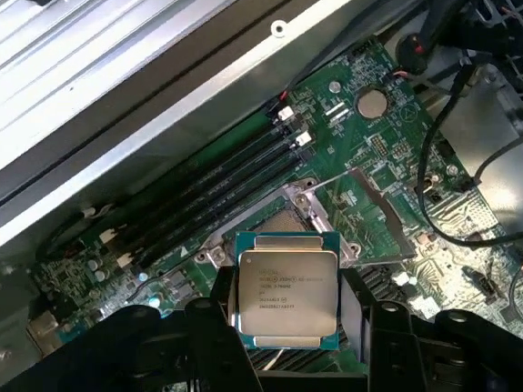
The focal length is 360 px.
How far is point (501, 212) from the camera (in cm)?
26.4
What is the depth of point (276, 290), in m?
0.142
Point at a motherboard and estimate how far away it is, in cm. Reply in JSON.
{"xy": [397, 138], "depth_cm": 25.2}
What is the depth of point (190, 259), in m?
0.259
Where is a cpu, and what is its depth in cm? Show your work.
Pixel: (286, 291)
Opposite edges: (287, 233), (287, 346)
Span in the image = 346 - 233 = 113 px
Physical span ≈ 4.4 cm
Depth = focal length × physical span / span in the image = 360 × 4.4 / 113 = 14.0 cm
